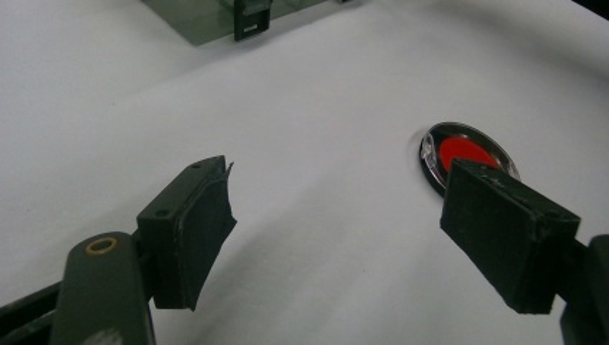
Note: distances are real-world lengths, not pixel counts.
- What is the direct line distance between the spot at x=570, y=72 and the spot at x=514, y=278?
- About 34.2 centimetres.
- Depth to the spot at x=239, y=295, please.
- About 11.9 centimetres.
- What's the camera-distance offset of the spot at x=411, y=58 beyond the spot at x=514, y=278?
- About 17.8 centimetres.
